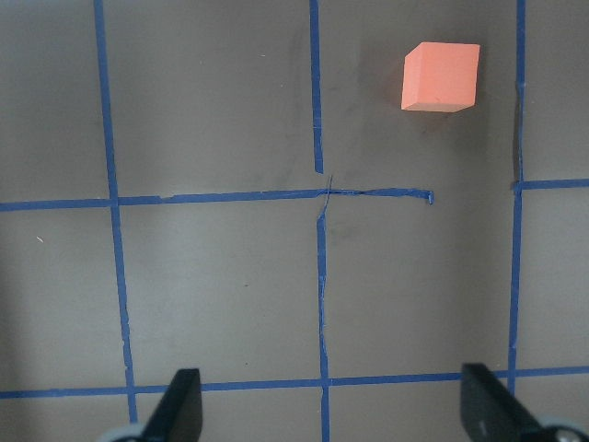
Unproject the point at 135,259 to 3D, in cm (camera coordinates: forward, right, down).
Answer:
(51.7, -19.3, 4.4)

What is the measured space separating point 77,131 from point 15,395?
1.131 ft

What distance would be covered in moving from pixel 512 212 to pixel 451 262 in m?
0.094

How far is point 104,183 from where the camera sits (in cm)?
50.4

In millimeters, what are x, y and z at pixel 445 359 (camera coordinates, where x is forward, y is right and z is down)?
(537, 189, 172)

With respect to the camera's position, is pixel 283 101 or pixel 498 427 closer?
pixel 498 427

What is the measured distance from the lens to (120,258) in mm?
516

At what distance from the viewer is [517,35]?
1.595ft

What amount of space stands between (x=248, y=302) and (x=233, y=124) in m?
0.214

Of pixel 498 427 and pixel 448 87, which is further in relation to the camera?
pixel 448 87

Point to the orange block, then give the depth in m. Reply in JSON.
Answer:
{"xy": [442, 77], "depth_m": 0.432}

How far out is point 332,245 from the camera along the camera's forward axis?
516 mm

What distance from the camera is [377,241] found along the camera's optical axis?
516mm

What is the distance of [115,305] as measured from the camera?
0.524m

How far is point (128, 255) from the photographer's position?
516 millimetres

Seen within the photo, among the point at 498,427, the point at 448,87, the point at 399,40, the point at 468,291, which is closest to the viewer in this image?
the point at 498,427

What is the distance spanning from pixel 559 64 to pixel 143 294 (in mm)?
561

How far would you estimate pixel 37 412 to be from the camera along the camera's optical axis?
0.542m
